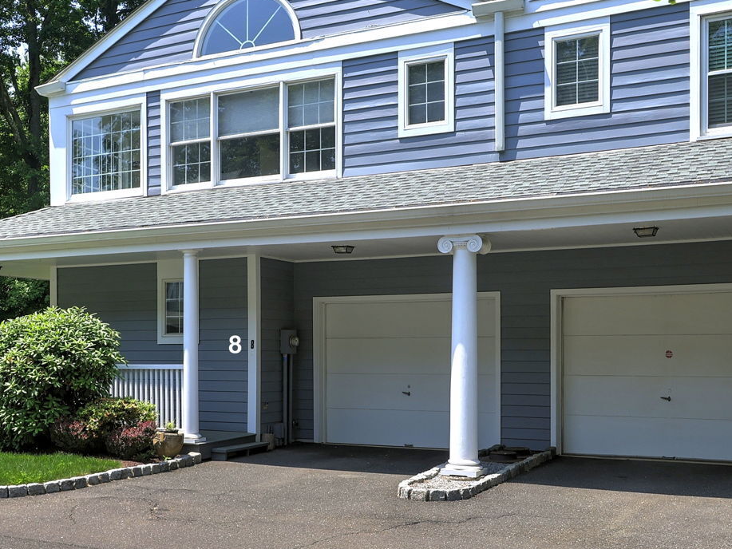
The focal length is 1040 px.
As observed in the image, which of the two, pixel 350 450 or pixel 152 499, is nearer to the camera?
pixel 152 499

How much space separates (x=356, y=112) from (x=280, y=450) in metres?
5.15

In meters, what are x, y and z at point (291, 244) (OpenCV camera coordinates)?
(-0.99, -0.40, 13.76)

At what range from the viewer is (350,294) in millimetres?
16210

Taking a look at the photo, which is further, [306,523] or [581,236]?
[581,236]

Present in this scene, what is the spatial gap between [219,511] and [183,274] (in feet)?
18.6

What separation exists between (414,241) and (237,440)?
394cm

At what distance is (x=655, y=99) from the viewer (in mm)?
13715

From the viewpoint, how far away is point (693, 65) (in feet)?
44.1

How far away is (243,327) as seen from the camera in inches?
625

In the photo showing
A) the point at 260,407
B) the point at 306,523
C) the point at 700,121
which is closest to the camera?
the point at 306,523

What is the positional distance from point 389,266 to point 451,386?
3.19 m

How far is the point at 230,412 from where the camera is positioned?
1601cm

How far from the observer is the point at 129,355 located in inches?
665

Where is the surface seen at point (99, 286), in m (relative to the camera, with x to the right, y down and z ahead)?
(-4.50, 0.20, 17.26)

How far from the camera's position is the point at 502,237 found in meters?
14.1

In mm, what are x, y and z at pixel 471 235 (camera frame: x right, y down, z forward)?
(1192, -457, 12216)

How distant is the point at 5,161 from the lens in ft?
92.5

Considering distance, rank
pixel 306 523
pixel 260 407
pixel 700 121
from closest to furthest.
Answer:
1. pixel 306 523
2. pixel 700 121
3. pixel 260 407

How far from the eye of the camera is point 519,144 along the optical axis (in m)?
14.5

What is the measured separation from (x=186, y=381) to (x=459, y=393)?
420 cm

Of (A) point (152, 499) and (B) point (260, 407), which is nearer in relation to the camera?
(A) point (152, 499)

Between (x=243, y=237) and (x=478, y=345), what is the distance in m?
3.91
